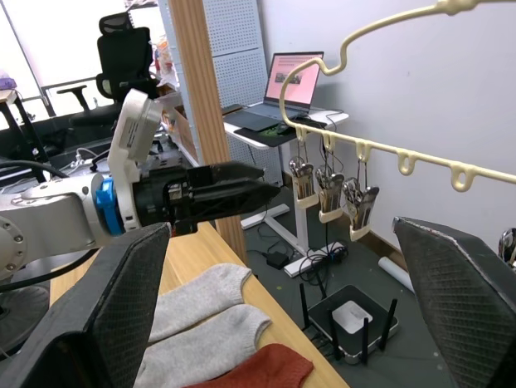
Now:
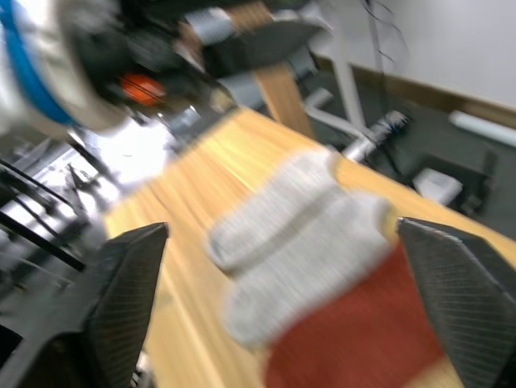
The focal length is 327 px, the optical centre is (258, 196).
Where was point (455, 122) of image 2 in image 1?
[382, 266]
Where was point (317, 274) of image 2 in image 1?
[201, 361]
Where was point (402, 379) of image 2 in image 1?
out of view
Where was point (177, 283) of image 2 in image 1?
hidden
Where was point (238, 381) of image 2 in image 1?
out of view
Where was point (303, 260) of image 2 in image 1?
[196, 348]
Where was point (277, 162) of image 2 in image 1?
[207, 266]
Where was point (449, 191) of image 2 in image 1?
[360, 324]
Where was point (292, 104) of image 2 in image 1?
[234, 223]
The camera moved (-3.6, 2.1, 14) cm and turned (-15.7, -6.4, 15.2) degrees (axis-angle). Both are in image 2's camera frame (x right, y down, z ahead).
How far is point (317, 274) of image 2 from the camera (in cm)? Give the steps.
In image 1: (201, 361)
Lens distortion: small
Without the rotation = (201, 361) rotated by (15.7, 6.4, -15.2) degrees = (271, 264)
Shift in x = 271 - 317 = -46 px
Pixels from centre = 271 - 258 = 13 px
Depth = (focal length * move right - pixels from centre * move ahead) / shift = (327 * (-3.6) - 13 * 14) / (-46) = (-1177.2 - 182) / (-46) = -1359.2 / (-46) = 29.5 cm
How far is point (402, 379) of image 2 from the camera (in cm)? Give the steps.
In image 1: out of view, so can't triangulate
Estimated depth ~ 22.0 cm
